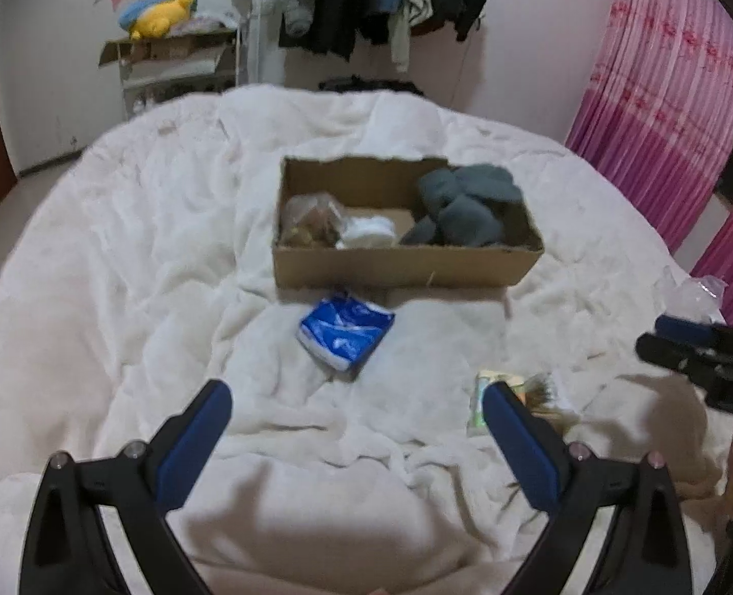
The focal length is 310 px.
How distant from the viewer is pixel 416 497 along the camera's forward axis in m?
0.175

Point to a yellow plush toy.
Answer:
[161, 15]

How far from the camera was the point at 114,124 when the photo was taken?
4.755 ft

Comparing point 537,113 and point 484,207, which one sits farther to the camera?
point 537,113

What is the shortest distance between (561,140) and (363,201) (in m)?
2.950

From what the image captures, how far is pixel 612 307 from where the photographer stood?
1.341 ft

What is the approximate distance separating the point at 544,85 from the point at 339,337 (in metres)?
2.751

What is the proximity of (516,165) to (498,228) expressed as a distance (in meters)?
0.559

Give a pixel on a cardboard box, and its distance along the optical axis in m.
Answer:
(398,267), 0.269 m

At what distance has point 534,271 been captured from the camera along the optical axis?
15.61 inches

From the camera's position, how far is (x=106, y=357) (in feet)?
0.763

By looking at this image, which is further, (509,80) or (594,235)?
(509,80)

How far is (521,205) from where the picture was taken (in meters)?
0.297

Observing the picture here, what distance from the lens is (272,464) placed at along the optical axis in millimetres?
173

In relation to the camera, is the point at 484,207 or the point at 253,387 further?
the point at 484,207

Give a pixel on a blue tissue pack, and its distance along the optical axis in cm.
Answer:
(345, 333), 25.0 cm

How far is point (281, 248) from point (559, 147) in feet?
4.384

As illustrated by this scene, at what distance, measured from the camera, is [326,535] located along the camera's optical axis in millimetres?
135

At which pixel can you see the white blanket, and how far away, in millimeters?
(118, 254), 304 millimeters

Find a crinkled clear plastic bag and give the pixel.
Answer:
(694,295)

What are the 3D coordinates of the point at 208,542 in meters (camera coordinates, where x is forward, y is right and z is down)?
(0.114, -0.084, 0.134)

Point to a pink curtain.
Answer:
(663, 112)

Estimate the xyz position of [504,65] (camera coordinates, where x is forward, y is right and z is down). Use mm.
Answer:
(1658, 1034, -1701)
